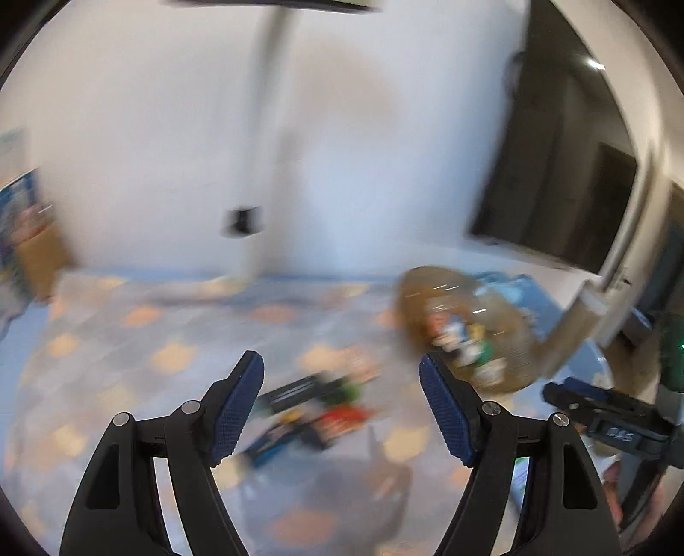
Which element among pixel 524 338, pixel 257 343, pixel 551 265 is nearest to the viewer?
pixel 257 343

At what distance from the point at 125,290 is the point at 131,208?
12.8cm

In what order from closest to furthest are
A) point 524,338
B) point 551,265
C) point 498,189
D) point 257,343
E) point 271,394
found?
1. point 271,394
2. point 257,343
3. point 498,189
4. point 524,338
5. point 551,265

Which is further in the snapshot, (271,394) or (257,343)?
(257,343)

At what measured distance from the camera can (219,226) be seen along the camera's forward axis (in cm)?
36.5

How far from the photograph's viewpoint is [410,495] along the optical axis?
0.631 ft

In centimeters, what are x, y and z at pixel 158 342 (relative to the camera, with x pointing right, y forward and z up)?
(-22.1, 26.3, -7.0)

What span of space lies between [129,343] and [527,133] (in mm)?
651

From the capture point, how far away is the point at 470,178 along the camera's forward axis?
42.4cm

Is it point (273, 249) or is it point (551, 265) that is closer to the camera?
point (273, 249)

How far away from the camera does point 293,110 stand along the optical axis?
0.968 ft

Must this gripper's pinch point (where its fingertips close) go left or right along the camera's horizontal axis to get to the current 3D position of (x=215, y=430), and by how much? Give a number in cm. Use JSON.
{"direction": "left", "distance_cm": 3.7}

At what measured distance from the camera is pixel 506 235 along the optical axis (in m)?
0.394

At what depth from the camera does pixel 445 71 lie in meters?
0.289

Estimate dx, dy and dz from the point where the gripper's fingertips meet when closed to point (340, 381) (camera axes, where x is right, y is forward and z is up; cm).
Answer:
(0.2, 13.4, -6.6)

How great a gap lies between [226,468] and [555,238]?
0.712 m

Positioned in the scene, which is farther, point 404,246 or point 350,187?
point 404,246

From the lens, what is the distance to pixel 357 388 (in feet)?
0.970

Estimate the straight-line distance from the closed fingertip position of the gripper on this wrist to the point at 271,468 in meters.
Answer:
0.163

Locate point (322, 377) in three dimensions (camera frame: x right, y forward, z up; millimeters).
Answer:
(-19, 297, -108)

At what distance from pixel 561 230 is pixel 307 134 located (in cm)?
58.0

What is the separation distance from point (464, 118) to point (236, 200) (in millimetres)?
402

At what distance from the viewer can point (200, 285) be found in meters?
0.312

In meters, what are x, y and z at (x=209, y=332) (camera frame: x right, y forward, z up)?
(-0.157, 0.288, -0.058)

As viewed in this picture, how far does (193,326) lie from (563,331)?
1.913 feet

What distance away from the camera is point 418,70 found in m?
0.286

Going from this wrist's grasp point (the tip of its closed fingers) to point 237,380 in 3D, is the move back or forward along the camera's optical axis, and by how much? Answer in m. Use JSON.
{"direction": "back", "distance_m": 0.040}
